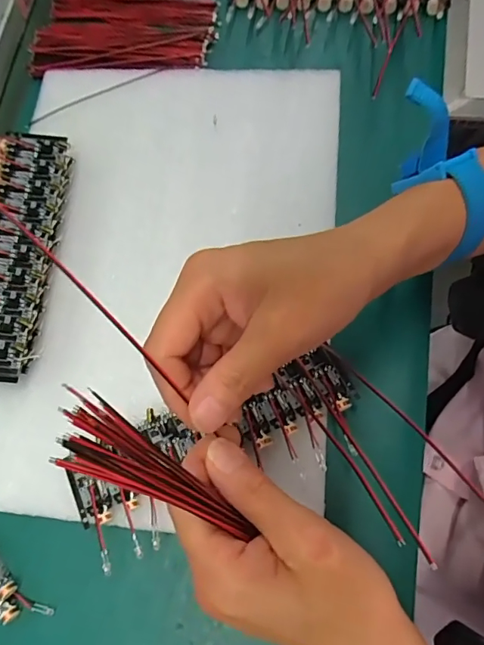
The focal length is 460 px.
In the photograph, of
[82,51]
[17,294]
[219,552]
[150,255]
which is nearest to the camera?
[219,552]

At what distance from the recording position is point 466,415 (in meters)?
0.38

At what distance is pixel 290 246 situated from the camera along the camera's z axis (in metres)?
0.18

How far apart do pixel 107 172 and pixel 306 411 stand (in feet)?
0.70

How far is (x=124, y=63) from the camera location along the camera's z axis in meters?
0.36

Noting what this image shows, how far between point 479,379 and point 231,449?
28.7cm

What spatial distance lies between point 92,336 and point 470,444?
29.3 centimetres

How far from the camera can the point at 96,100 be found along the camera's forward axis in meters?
0.35

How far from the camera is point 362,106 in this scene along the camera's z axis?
0.35 meters

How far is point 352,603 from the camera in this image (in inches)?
5.95

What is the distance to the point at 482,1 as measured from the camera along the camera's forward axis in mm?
746

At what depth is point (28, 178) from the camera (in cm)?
30.0

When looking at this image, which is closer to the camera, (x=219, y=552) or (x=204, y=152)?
(x=219, y=552)

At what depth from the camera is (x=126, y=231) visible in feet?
1.01

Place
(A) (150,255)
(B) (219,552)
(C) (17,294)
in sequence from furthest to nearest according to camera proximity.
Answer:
(A) (150,255) > (C) (17,294) > (B) (219,552)

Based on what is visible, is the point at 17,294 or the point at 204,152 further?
the point at 204,152

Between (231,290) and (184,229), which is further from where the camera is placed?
(184,229)

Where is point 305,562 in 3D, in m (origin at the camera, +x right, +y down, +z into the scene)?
(0.022, 0.083, 0.154)

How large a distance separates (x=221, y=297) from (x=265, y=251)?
0.03 m

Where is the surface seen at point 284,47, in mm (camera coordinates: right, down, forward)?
(31, -207, 376)

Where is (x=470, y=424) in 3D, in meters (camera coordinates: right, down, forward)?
(0.177, 0.081, 0.373)

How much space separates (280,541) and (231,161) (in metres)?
0.25

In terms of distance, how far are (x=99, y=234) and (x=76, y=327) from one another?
0.225ft
